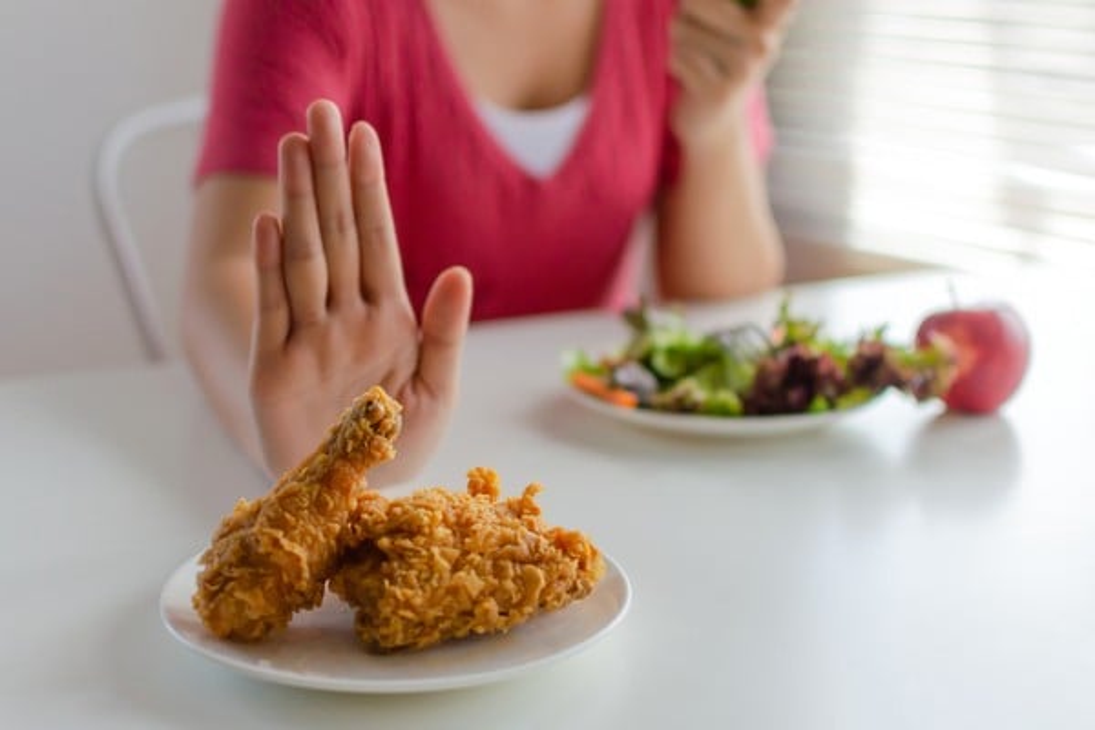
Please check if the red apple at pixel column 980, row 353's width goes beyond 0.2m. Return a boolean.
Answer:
False
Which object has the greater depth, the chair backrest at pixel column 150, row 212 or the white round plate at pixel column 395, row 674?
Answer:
The chair backrest is farther.
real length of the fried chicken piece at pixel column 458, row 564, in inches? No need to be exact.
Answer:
Estimated 5in.
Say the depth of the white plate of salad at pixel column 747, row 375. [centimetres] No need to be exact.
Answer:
That's 142cm.
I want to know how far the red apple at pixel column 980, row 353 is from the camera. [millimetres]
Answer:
The camera is 1426mm from the red apple at pixel column 980, row 353.
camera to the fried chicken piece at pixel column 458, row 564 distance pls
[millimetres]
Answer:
About 1041mm from the camera.
